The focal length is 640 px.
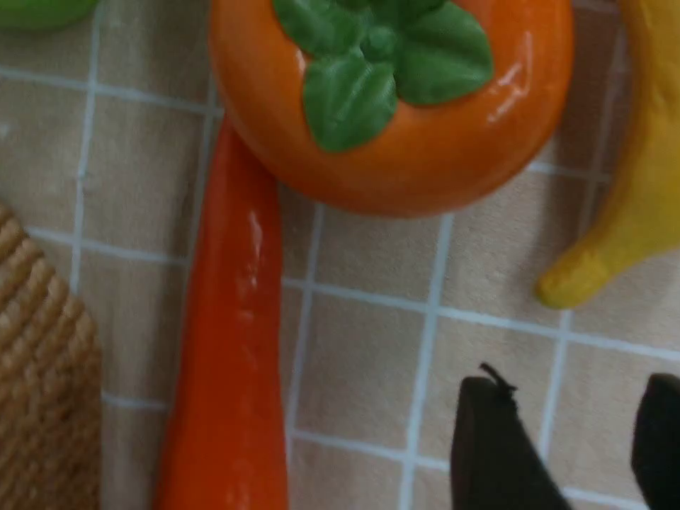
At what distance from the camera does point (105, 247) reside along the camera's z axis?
214mm

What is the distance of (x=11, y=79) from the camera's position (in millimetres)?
213

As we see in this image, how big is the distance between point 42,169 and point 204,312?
0.082 m

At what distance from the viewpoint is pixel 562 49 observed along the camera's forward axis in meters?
0.150

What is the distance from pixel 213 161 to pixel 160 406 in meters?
0.087

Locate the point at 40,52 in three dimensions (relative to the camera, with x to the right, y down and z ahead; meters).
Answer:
(-0.099, -0.067, 0.210)

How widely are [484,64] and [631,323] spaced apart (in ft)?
0.346

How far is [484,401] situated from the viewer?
0.107 meters

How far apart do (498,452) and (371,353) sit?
12.1 cm

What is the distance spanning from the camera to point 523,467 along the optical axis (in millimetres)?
89

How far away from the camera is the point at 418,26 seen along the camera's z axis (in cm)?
14.6

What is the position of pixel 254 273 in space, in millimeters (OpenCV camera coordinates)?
(-25, 5, 183)

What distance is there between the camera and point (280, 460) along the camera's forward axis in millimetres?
193

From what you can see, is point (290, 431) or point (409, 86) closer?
point (409, 86)

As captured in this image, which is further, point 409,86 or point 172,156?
point 172,156

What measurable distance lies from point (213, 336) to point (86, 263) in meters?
0.063

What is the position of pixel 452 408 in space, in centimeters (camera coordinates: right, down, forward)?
(3.7, 5.0, 21.1)

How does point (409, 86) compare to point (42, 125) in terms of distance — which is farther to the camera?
point (42, 125)

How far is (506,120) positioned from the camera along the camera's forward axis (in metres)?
0.148

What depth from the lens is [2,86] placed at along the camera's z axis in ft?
0.700

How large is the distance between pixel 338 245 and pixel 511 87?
82 millimetres
